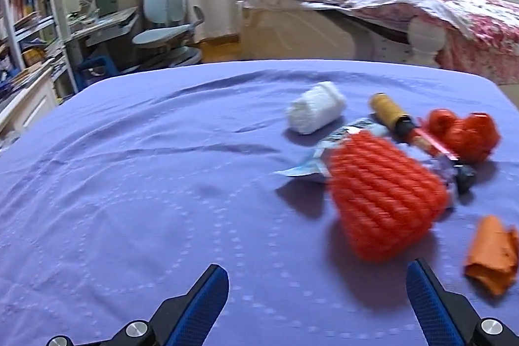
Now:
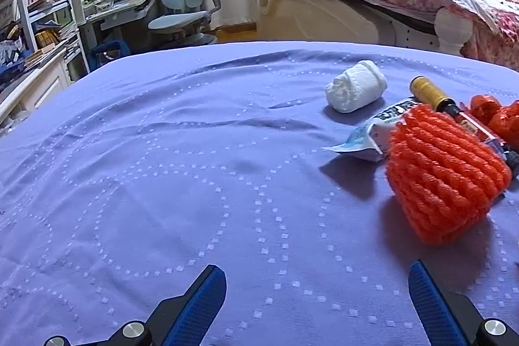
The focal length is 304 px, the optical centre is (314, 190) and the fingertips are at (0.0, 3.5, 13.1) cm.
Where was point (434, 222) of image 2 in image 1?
[368, 241]
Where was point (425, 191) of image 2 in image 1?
[359, 213]
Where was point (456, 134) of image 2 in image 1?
[390, 158]
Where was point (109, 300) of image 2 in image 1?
[93, 313]
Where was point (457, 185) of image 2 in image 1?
[388, 207]
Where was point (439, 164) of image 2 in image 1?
[372, 188]
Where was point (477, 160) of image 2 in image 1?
[409, 183]
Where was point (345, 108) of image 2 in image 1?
[303, 130]
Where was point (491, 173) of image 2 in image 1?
[423, 195]
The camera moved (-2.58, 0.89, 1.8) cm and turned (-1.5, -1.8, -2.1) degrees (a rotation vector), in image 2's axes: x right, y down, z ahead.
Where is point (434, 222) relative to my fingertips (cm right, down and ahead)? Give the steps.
In image 1: (368, 241)
Lens distortion: too large to triangulate
Estimated depth ~ 13.7 cm
Right of the camera ~ 5.8 cm
Down from the camera ~ 1.5 cm
From the fingertips = (right, down, depth) - fingertips = (5.8, 1.5, 13.7) - (0.0, 3.5, 13.1) = (5.8, -2.0, 0.6) cm
Would closing now pinch that exact spot? no
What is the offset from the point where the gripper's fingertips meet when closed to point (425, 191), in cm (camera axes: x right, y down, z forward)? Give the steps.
In image 1: (359, 213)
Lens distortion: too large to triangulate
Estimated depth ~ 14.1 cm
Right of the camera ~ 5.4 cm
Down from the camera ~ 0.0 cm
From the fingertips = (right, down, depth) - fingertips = (5.4, 0.0, 14.1) - (0.0, 3.5, 13.1) = (5.4, -3.5, 1.0) cm
Would closing now pinch that exact spot? no
